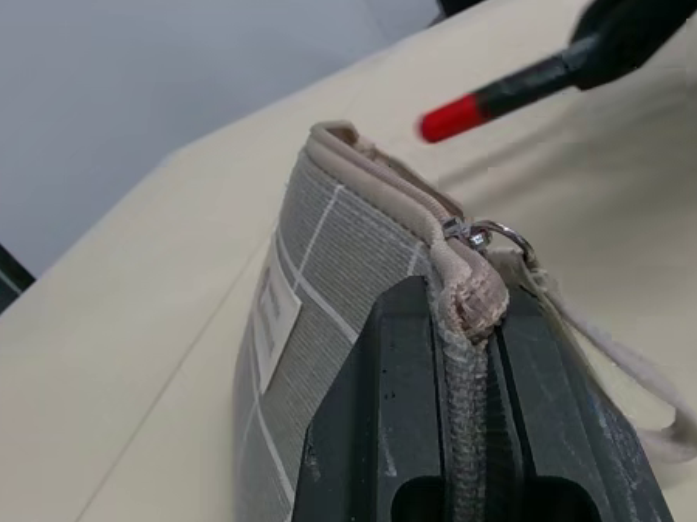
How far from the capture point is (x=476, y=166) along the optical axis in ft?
1.079

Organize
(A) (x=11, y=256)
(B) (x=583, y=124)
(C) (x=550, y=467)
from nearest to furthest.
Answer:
(C) (x=550, y=467) < (B) (x=583, y=124) < (A) (x=11, y=256)

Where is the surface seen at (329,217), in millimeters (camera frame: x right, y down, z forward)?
(-4, -10, 145)

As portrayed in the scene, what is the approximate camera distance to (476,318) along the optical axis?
7.4 cm

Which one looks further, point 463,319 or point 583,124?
point 583,124

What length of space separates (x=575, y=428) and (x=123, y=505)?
0.261 metres

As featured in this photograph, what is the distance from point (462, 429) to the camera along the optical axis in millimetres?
67

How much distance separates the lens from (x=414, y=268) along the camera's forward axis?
105 mm

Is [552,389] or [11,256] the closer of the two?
[552,389]

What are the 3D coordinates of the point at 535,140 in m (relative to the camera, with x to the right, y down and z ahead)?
(0.098, -0.064, 0.318)

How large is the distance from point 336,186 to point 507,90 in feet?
0.566

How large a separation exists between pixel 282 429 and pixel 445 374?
109mm

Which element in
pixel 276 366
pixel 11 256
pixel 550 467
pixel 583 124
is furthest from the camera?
pixel 11 256

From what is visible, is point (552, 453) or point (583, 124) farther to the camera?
point (583, 124)

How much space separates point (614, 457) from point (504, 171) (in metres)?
0.263

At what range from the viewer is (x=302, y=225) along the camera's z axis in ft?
0.517

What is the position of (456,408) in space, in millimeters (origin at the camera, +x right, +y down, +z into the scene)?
(12, 16, 68)

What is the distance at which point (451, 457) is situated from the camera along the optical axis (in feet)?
0.206

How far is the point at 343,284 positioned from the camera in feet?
0.457

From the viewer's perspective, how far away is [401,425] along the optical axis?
0.207 feet

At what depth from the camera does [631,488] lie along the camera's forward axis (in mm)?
58
